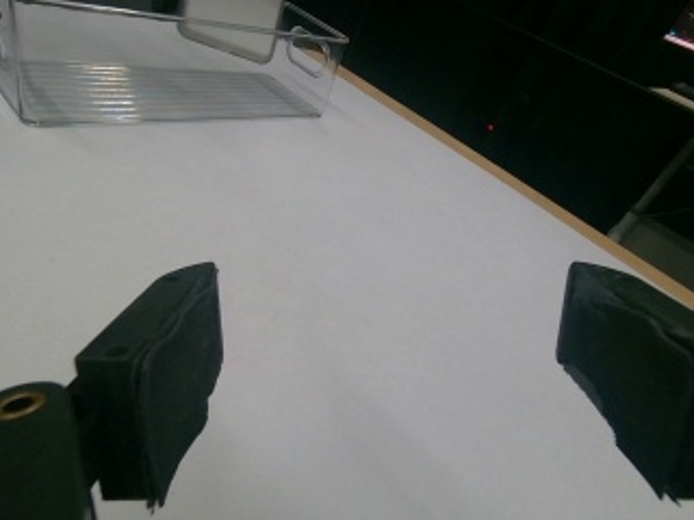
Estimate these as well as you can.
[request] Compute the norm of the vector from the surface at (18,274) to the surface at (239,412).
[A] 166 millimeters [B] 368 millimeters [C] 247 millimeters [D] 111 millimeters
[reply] [D] 111 millimeters
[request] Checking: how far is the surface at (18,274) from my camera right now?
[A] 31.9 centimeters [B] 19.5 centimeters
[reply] [B] 19.5 centimeters
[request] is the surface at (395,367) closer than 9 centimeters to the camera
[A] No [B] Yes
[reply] [A] No
